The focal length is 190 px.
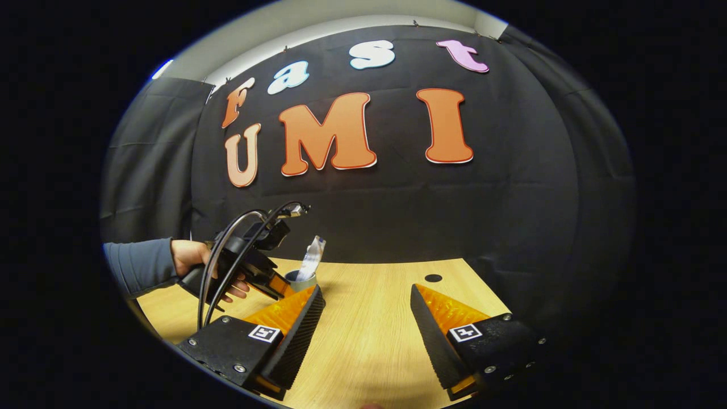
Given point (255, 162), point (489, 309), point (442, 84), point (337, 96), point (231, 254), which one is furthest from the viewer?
point (255, 162)

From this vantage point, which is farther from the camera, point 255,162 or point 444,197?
point 255,162

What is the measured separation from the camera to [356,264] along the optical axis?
2.052ft

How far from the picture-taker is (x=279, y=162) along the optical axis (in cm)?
60.6

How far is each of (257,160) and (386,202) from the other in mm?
564

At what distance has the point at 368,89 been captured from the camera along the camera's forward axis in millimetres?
478

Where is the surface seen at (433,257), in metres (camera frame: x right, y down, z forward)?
(0.227, 0.183, 0.565)

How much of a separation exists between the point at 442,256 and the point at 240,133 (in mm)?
1046

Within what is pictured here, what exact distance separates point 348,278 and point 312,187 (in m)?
0.359

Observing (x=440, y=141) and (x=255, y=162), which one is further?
(x=255, y=162)

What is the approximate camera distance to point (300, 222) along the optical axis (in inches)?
25.44

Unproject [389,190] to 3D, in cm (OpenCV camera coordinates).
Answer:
(7.1, -6.6, 53.9)

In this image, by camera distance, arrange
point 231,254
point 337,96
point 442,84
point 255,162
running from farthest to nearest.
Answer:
1. point 255,162
2. point 337,96
3. point 442,84
4. point 231,254

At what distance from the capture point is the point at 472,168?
1.515 feet

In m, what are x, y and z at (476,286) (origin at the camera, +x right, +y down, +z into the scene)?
(0.277, 0.218, 0.359)

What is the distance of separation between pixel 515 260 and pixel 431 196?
17.57 inches

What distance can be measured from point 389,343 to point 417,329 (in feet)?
0.199

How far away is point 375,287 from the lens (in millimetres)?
446

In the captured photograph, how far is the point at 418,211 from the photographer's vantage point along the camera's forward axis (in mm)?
537

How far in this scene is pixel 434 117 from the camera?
452 mm

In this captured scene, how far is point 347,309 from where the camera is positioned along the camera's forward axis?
1.154ft

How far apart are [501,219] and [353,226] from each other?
50.0cm

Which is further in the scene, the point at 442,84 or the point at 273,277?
the point at 442,84
